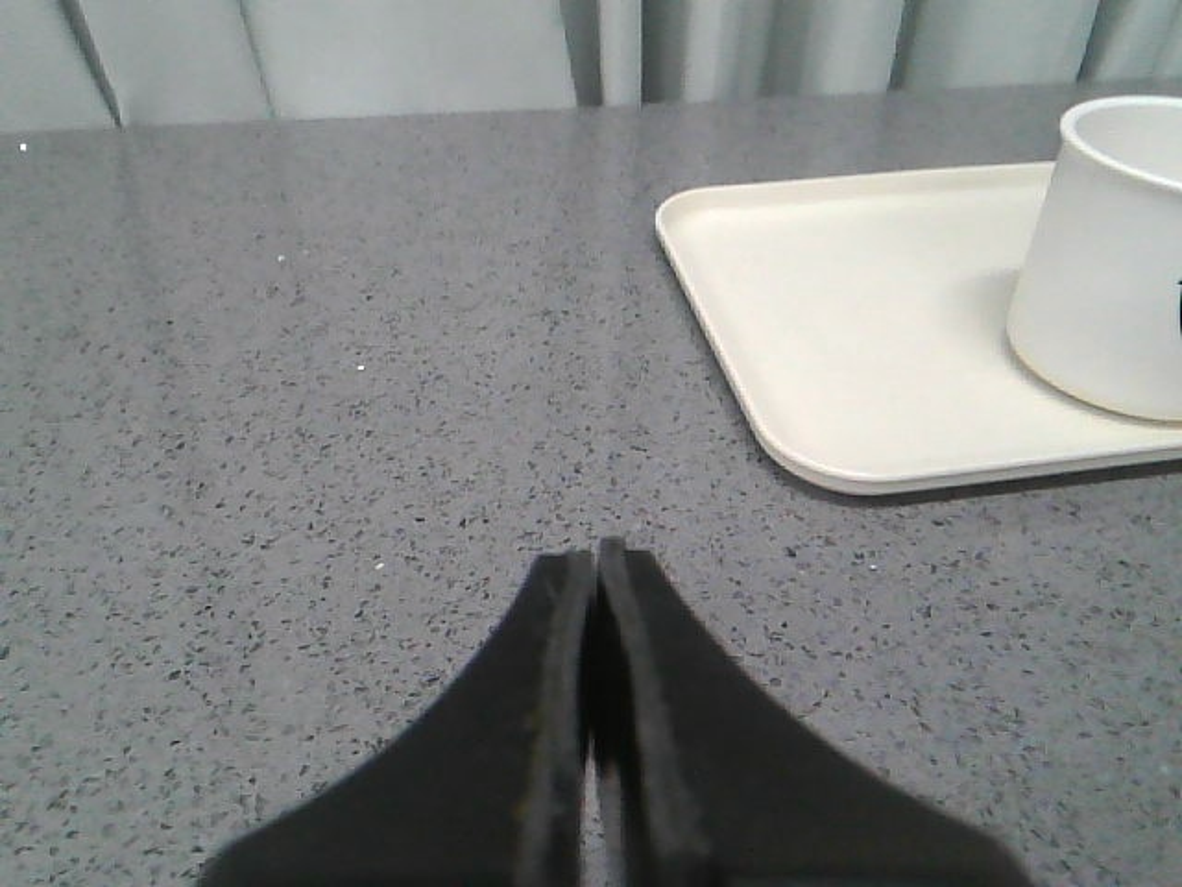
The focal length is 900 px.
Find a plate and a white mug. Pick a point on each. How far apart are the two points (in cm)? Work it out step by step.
Plate: at (846, 296), depth ≈ 39.4 cm
White mug: at (1097, 296), depth ≈ 30.4 cm
Gap in the image plane ≈ 5.9 cm
Depth gap = 39.4 - 30.4 = 9.0 cm
Total distance = √(gap in the image plane² + depth gap²) = √(5.9² + 9.0²) = 10.8 cm
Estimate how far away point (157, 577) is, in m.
0.267
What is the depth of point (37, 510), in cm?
28.9
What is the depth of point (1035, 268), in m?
0.327
